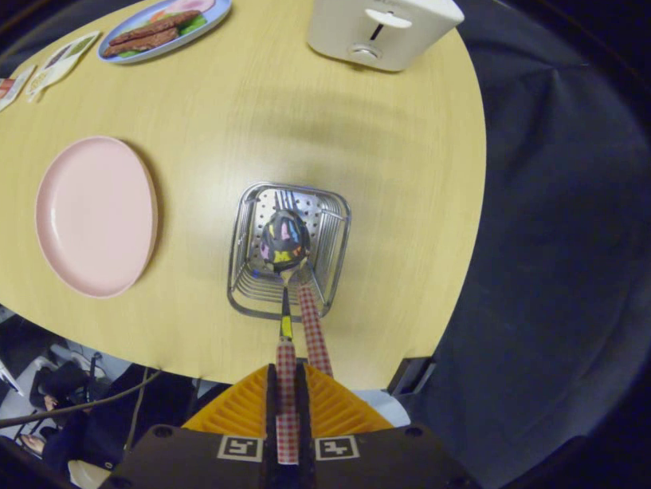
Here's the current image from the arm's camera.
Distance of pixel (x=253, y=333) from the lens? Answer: 0.276 m
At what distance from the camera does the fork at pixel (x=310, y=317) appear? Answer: 0.172 m
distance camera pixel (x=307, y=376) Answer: 0.117 m
